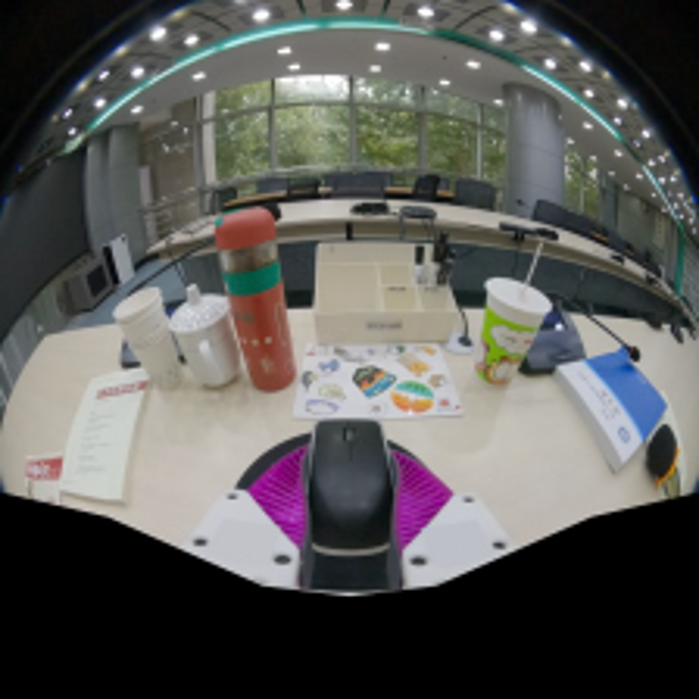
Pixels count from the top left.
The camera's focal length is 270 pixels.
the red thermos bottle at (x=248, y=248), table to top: 21.7 cm
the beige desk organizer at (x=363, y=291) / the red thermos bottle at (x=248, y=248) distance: 22.4 cm
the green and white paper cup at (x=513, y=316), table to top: 13.6 cm
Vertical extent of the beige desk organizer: 11.2 cm
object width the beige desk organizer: 21.8 cm
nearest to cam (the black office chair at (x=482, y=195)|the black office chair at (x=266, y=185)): the black office chair at (x=482, y=195)
